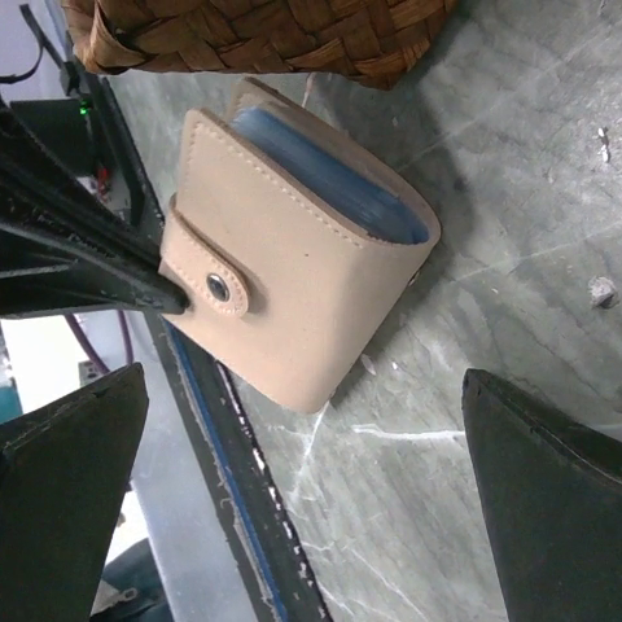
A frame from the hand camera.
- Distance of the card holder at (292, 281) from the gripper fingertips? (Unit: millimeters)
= 30
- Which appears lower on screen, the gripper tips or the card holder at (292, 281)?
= the gripper tips
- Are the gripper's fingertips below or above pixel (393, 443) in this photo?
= above
